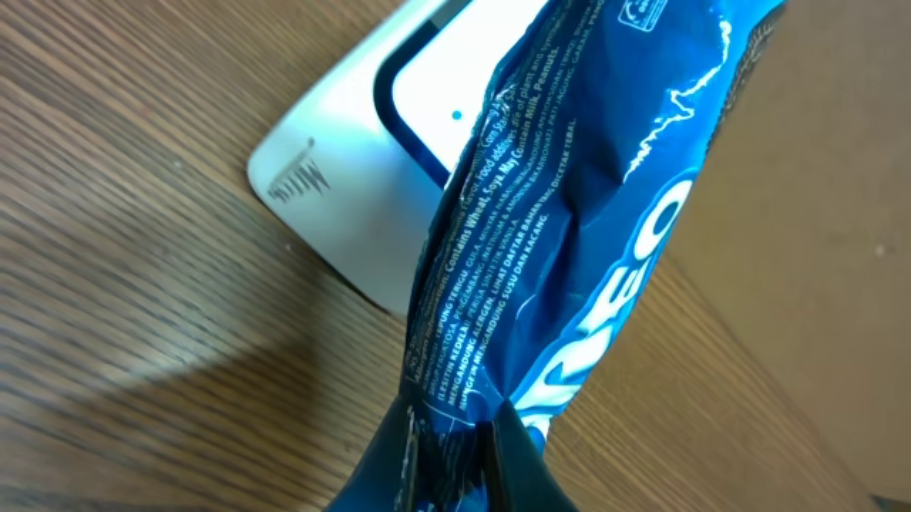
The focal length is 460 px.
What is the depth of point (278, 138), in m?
0.15
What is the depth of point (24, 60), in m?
0.14
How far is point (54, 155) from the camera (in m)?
0.14
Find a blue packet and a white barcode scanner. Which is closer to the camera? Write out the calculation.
Blue packet: pixel (621, 76), depth ≈ 7.0 cm
White barcode scanner: pixel (356, 158), depth ≈ 14.6 cm
Comparison: 7.0 < 14.6
Closer to the camera: blue packet
